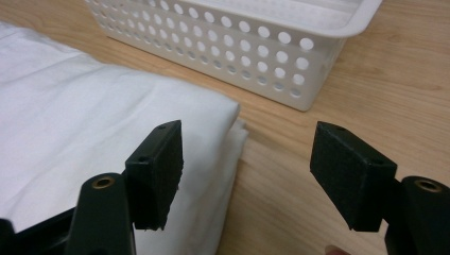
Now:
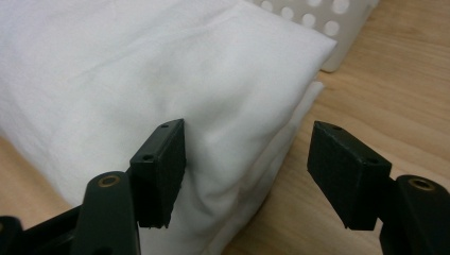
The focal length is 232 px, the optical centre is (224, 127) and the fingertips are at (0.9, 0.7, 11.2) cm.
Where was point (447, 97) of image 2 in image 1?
[404, 132]
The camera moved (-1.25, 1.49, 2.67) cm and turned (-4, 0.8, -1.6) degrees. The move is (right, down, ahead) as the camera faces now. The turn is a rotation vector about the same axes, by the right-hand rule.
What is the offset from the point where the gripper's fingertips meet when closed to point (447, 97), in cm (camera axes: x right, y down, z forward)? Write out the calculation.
In image 1: (404, 132)
Lens distortion: small
Without the rotation = (404, 132) rotated by (4, -0.8, 1.6) degrees = (399, 121)
Parallax in x = 399 - 447 = -48 px
Pixels from centre = 399 - 224 = 175 px
Depth = (focal length · move right - pixels from centre · move ahead) / parallax = (232 · (-1.25) - 175 · 2.67) / (-48) = (-290 - 467.25) / (-48) = -757.25 / (-48) = 15.8 cm
Right of the camera = (x - centre x) · depth / focal length = (447 - 224) · 15.8 / 232 = 15.2 cm
Down from the camera = (y - centre y) · depth / focal length = (97 - 127) · 15.8 / 232 = -2.0 cm
Offset = (right, down, depth) - fingertips = (15.2, -2.0, 15.8) - (0.9, 0.7, 11.2) = (14.3, -2.7, 4.6) cm
Would the fingertips close on that exact spot? no
